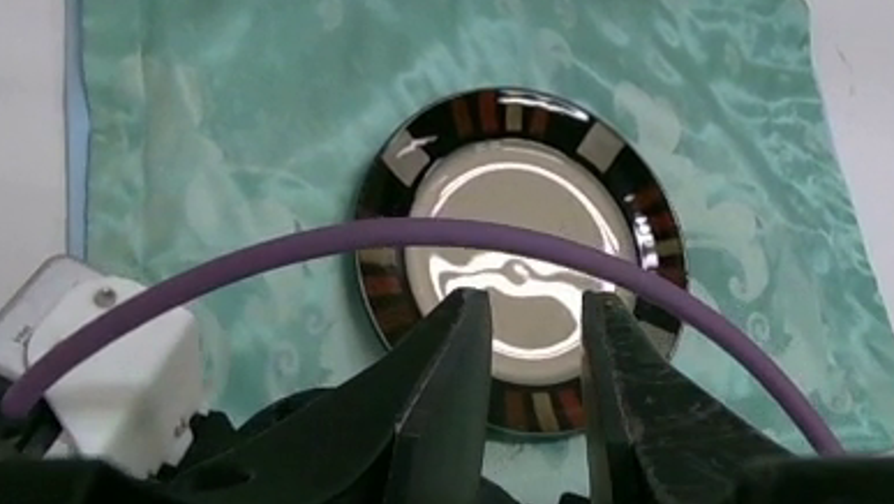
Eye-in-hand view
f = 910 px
how much do we shift the wrist sideways to center the fingers on the plate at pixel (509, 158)
(a) left: 3 cm
(b) right: 3 cm
a
The cloth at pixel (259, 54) left of the gripper?
(a) No
(b) Yes
b
Measured only along the gripper's pointing direction, how far away from the fingertips is the plate?
(a) 32 cm
(b) 59 cm
a
What is the projected distance from the fingertips to the cloth along the approach direction?
(a) 58 cm
(b) 33 cm
(c) 100 cm
(d) 19 cm
b
